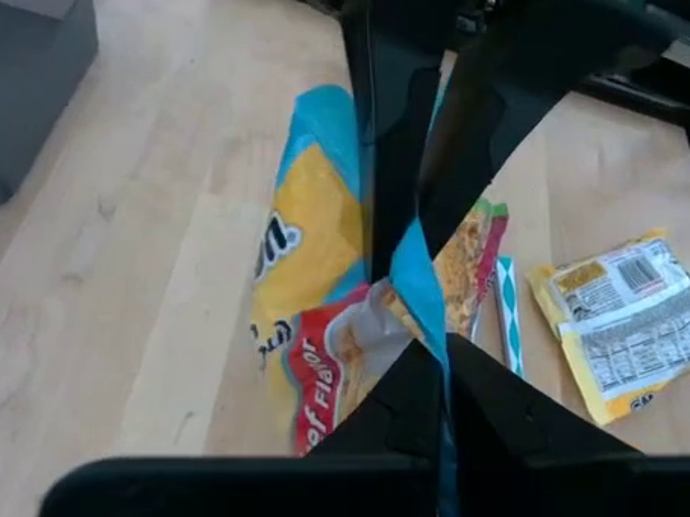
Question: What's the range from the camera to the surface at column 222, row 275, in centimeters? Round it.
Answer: 33 centimeters

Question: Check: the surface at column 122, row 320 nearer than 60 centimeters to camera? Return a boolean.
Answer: True

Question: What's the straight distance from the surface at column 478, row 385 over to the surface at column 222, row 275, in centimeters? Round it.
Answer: 28 centimeters

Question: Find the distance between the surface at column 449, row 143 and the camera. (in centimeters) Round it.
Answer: 11 centimeters

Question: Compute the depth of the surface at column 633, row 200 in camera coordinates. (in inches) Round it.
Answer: 18 inches

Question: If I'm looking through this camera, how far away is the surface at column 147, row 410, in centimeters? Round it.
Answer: 29 centimeters

